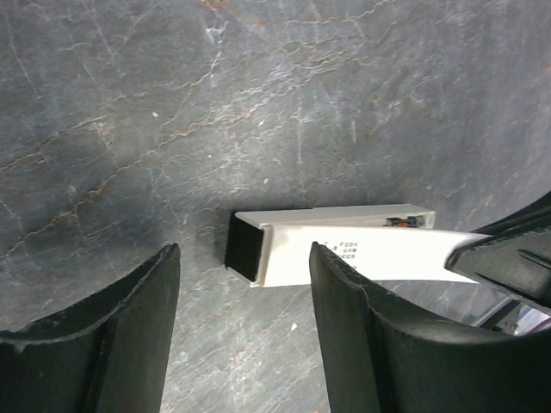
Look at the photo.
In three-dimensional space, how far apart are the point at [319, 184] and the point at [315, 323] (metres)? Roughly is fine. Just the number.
0.09
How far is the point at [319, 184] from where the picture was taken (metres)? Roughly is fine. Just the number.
0.20
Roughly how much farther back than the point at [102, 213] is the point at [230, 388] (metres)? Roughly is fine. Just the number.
0.07
